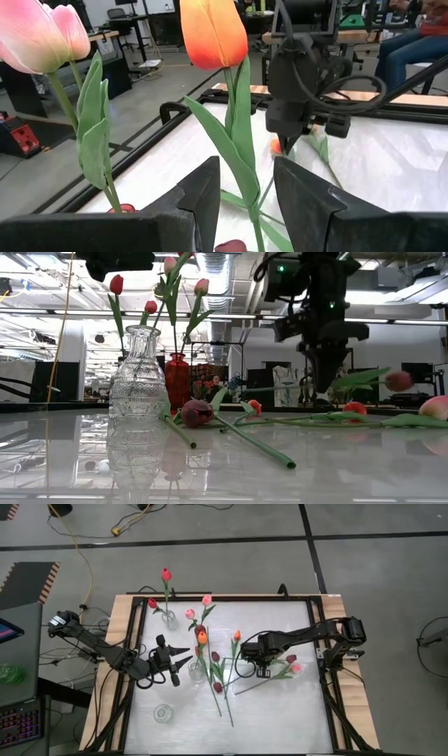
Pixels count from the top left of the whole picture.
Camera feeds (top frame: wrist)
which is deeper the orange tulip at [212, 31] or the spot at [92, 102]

I'd go with the spot at [92, 102].

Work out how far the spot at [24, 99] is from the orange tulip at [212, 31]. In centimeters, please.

Looks like 392 cm.

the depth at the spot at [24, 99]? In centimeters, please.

Close to 297 cm.

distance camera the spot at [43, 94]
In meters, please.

About 2.94 m from the camera.

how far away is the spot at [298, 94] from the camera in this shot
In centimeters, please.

Around 28 cm.

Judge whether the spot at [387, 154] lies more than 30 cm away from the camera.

yes

